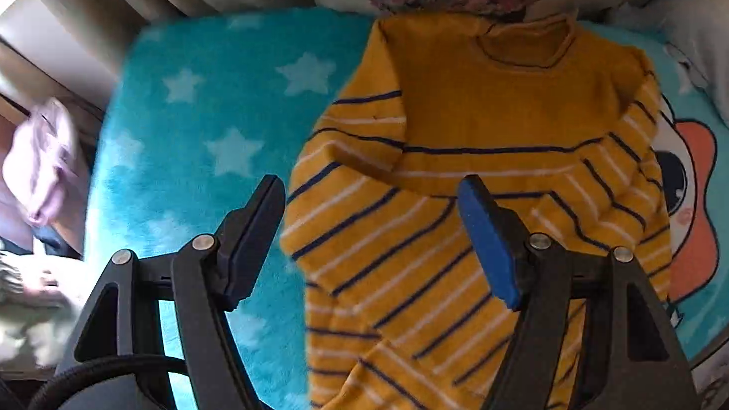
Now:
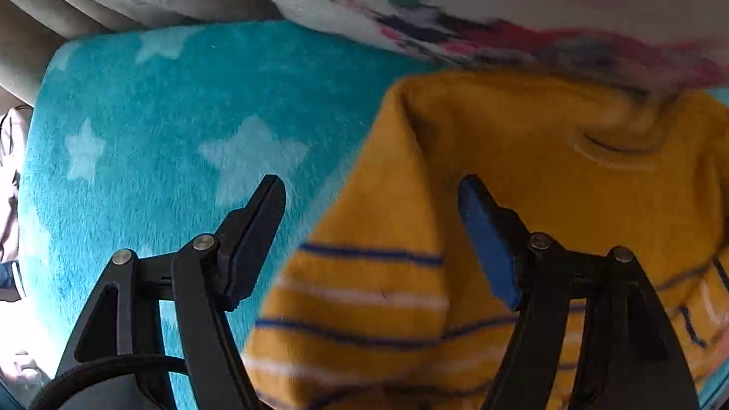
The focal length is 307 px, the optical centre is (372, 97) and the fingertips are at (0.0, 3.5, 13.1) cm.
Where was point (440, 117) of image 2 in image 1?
[396, 32]
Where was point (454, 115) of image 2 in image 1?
[404, 31]
